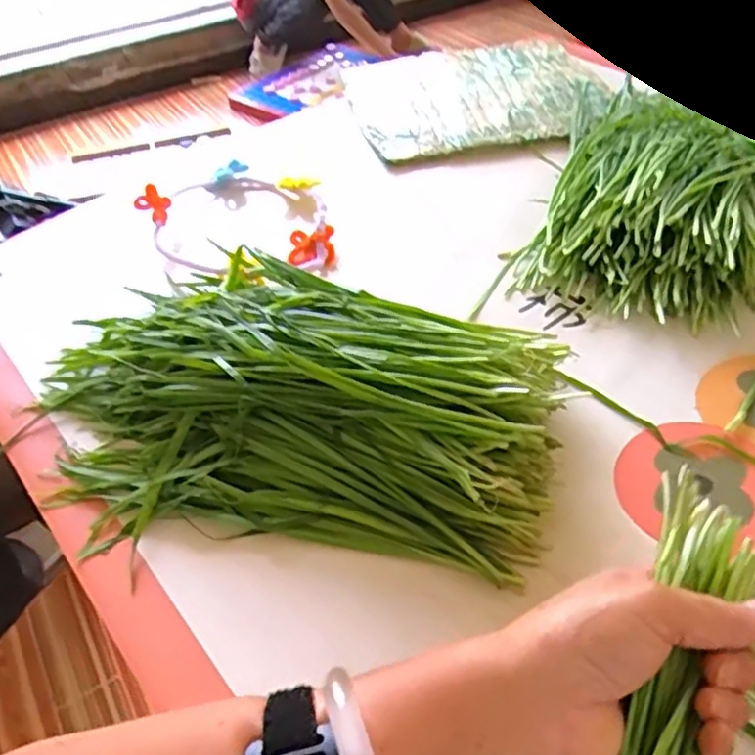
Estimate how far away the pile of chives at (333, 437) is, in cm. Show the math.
Edges: (36, 408), (551, 437)
Real span ~ 31.7 cm
Span in the image = sqrt((551 - 36)**2 + (437 - 408)**2) = 516 px
Focal length ~ 710 px
Distance from the camera = focal length * real span / span in the image = 710 * 31.7 / 516 = 43.6 cm
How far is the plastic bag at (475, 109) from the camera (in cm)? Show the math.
Edges: (355, 118), (602, 80)
Real span ~ 27.9 cm
Span in the image = sqrt((602 - 355)**2 + (118 - 80)**2) = 250 px
Distance from the camera = focal length * real span / span in the image = 710 * 27.9 / 250 = 79.2 cm
